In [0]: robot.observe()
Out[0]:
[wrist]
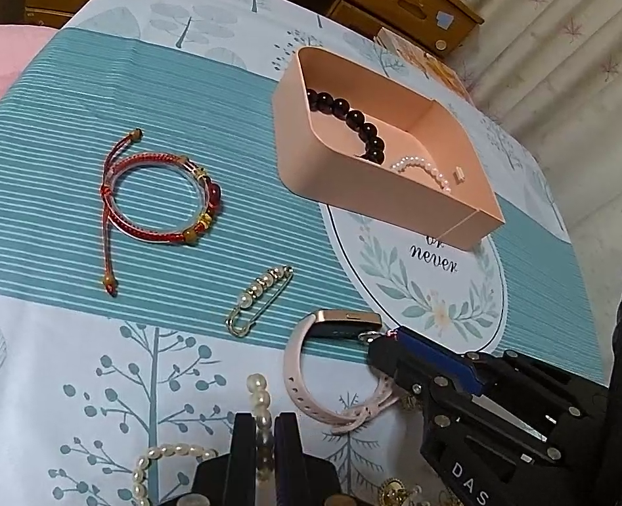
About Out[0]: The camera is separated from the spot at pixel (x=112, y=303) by 16.8 cm.
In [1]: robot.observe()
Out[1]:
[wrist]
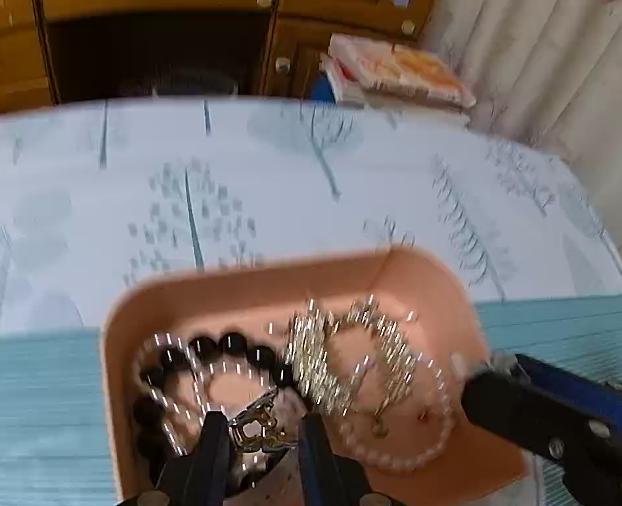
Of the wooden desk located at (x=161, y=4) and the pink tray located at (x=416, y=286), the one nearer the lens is the pink tray.
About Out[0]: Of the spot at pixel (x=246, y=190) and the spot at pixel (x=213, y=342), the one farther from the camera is the spot at pixel (x=246, y=190).
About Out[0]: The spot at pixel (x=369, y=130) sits 32.3 cm from the camera.
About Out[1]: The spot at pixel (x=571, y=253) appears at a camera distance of 33.4 cm.
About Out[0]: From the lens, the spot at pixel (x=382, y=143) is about 32.0 cm away.
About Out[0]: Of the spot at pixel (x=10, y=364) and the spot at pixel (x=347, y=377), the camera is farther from the spot at pixel (x=347, y=377).
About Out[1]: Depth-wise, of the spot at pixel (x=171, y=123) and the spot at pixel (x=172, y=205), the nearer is the spot at pixel (x=172, y=205).
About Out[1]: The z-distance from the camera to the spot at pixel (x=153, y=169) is 26.7 cm.
